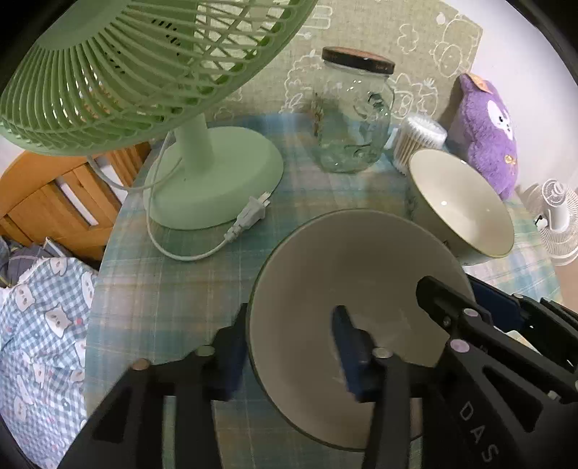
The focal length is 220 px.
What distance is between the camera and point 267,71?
232mm

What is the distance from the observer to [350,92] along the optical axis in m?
0.154

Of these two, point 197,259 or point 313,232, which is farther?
point 197,259

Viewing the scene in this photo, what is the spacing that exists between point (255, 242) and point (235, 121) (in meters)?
0.221

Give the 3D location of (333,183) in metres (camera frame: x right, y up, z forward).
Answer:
(0.047, 0.076, 0.235)

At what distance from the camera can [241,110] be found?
283 millimetres

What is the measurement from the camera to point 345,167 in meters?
0.231

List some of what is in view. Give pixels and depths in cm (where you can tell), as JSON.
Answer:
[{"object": "matte grey-green bowl", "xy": [358, 274], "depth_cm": 13.7}, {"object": "green desk fan", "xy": [202, 173], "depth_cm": 20.6}, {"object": "glass jar", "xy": [354, 115]}]

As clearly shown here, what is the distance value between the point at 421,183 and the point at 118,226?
0.320 metres

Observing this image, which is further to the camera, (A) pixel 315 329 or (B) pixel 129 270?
(B) pixel 129 270

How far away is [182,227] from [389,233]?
178 millimetres

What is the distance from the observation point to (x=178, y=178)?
0.204 metres

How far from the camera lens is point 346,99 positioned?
6.28 inches

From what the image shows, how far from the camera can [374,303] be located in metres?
0.139

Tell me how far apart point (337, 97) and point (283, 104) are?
0.153 m

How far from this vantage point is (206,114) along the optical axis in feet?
0.912

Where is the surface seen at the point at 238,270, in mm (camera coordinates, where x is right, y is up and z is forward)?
(-43, -15, 178)

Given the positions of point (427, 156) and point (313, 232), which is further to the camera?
point (427, 156)
